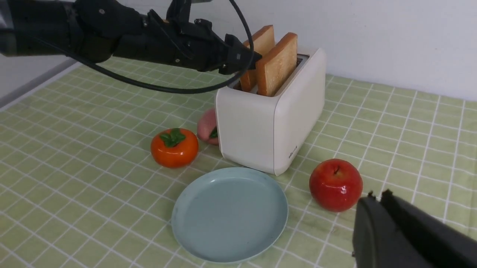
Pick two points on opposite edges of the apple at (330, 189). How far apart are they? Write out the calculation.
True size ≈ 7.9 cm
Edges: (317, 203), (354, 167)
Size in the image = sqrt((354 - 317)^2 + (203 - 167)^2) = 52 px
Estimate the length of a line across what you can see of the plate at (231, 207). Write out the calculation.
True size ≈ 18.7 cm
Edges: (172, 215), (287, 215)
Size in the image = 287 - 172 = 115 px
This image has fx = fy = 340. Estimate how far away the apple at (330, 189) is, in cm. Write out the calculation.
Distance from the camera = focal length * true size / size in the image = 340 * 7.9 / 52 = 51.7 cm
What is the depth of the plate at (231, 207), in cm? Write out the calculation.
Distance from the camera = focal length * true size / size in the image = 340 * 18.7 / 115 = 55.3 cm
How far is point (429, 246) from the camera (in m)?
0.082
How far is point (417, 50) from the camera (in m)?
0.718
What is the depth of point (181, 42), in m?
0.433
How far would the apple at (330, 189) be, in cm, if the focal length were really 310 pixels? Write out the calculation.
Distance from the camera = focal length * true size / size in the image = 310 * 7.9 / 52 = 47.1 cm
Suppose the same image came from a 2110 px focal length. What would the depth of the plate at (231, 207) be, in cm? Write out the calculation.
Distance from the camera = focal length * true size / size in the image = 2110 * 18.7 / 115 = 343.1 cm
